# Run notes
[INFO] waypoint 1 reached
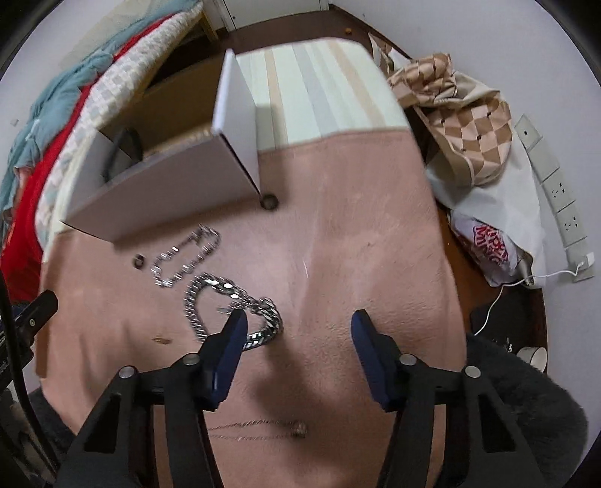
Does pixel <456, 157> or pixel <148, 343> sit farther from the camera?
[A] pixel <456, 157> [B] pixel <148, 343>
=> [A] pixel <456, 157>
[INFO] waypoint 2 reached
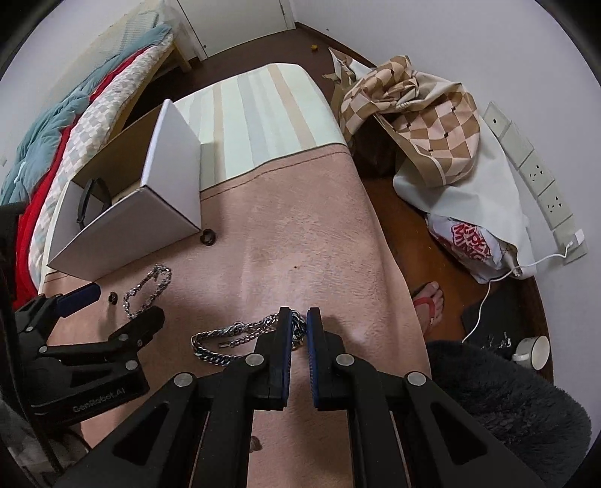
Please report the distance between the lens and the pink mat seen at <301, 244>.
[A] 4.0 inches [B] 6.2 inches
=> [B] 6.2 inches
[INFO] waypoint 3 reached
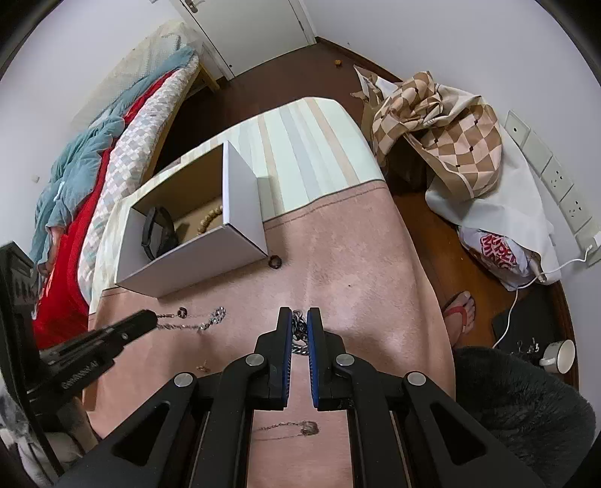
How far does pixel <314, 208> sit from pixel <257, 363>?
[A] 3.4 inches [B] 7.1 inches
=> [B] 7.1 inches
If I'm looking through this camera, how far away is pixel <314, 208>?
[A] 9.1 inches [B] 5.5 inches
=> [A] 9.1 inches
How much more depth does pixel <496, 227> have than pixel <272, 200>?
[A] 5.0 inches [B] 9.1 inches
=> [A] 5.0 inches
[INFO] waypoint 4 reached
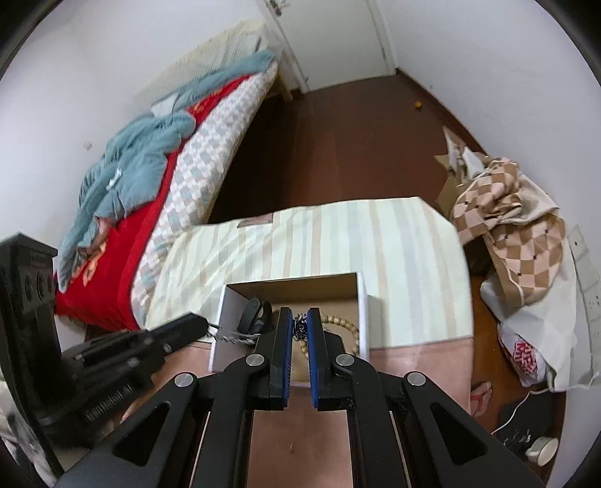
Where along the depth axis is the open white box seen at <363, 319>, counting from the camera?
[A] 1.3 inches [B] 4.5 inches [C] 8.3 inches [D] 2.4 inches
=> [C] 8.3 inches
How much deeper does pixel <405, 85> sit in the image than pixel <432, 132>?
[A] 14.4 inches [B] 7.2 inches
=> [A] 14.4 inches
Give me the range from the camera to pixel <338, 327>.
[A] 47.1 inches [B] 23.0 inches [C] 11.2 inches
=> [C] 11.2 inches
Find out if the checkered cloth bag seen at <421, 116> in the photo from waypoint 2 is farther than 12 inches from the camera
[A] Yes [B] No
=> [A] Yes
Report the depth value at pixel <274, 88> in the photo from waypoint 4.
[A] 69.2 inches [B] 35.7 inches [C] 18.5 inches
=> [A] 69.2 inches
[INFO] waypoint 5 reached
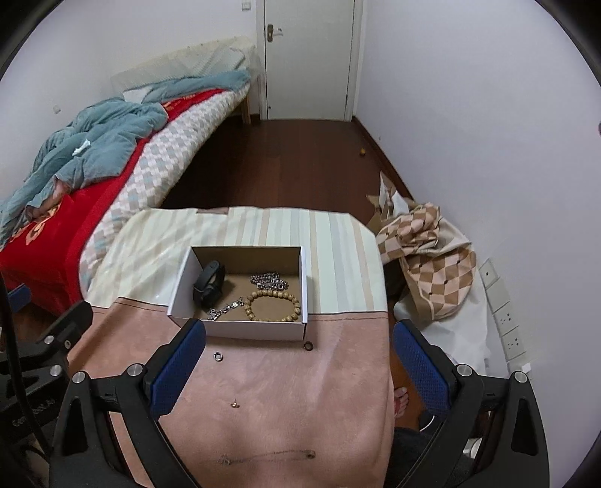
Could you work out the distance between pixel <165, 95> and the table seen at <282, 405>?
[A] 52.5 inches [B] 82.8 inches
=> [B] 82.8 inches
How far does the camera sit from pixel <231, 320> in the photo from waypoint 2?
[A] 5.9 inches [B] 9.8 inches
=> [A] 5.9 inches
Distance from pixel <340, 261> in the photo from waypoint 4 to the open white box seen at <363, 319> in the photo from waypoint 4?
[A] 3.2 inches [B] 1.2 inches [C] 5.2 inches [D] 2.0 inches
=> [C] 5.2 inches
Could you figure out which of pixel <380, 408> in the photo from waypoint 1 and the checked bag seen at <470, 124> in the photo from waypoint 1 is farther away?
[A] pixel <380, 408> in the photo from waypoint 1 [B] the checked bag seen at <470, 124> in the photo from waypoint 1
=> [B] the checked bag seen at <470, 124> in the photo from waypoint 1
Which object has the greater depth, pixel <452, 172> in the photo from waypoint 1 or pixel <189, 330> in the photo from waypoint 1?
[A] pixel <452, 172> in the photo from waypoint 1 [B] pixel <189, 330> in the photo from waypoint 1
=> [A] pixel <452, 172> in the photo from waypoint 1
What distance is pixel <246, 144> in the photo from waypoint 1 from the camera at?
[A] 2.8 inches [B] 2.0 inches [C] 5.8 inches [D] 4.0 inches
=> [C] 5.8 inches
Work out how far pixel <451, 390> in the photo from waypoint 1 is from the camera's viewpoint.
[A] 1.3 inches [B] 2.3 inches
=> [B] 2.3 inches
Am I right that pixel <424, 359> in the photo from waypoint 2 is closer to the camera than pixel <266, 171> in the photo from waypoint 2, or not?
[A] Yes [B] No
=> [A] Yes
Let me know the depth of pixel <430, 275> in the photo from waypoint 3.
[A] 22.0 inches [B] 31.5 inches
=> [A] 22.0 inches
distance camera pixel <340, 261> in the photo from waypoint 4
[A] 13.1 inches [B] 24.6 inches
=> [A] 13.1 inches
